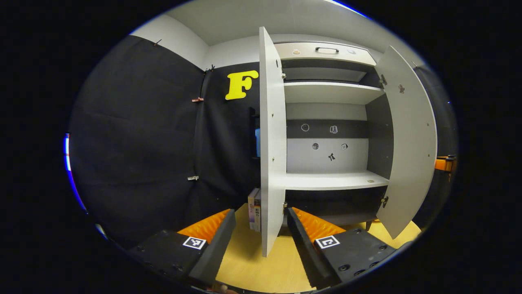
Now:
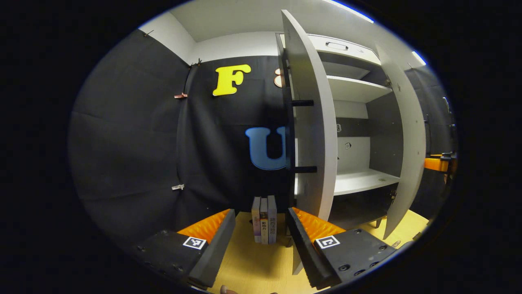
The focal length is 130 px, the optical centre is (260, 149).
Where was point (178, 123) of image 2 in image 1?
[195, 123]
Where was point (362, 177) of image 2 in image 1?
[353, 177]
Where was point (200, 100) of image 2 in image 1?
[215, 103]
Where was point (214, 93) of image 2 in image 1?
[226, 97]
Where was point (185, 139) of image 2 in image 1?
[201, 137]
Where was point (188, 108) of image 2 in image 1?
[204, 111]
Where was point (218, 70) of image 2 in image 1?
[229, 75]
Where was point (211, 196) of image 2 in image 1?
[222, 187]
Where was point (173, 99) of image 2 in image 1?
[191, 102]
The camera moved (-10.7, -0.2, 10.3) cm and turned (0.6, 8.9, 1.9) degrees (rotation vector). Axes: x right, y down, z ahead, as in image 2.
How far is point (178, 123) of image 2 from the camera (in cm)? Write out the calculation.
Same point in image 1: (195, 123)
Lens distortion: too large to triangulate
Depth ≈ 77.4 cm
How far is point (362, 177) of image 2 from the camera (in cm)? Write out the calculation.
Same point in image 1: (353, 177)
Lens distortion: too large to triangulate
Depth ≈ 46.7 cm
